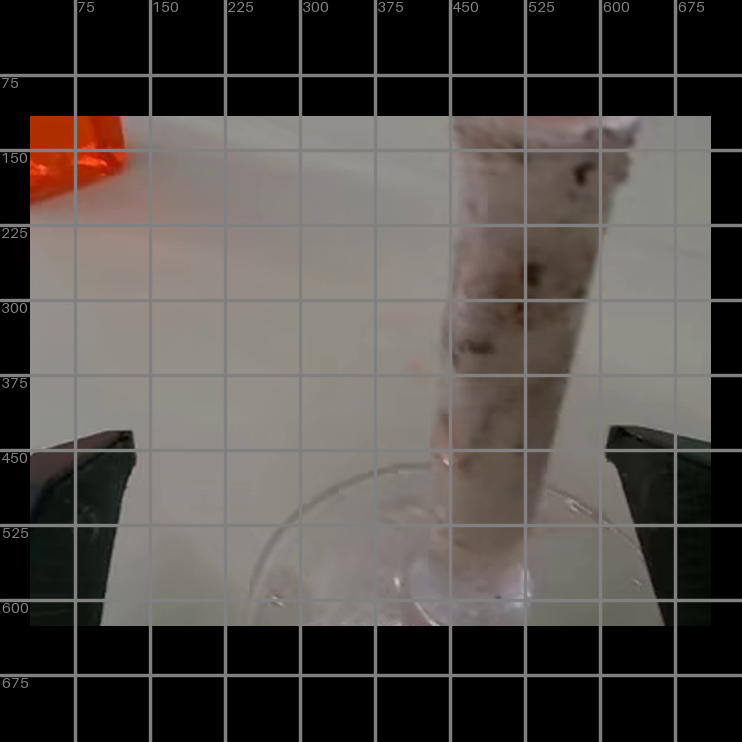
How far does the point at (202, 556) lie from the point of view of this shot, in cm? 11.6 cm
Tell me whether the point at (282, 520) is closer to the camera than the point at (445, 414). no
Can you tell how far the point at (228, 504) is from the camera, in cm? 12.5 cm
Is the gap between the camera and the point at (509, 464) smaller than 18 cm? yes
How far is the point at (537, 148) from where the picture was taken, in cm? 5.9 cm
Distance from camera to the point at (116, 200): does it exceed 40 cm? no
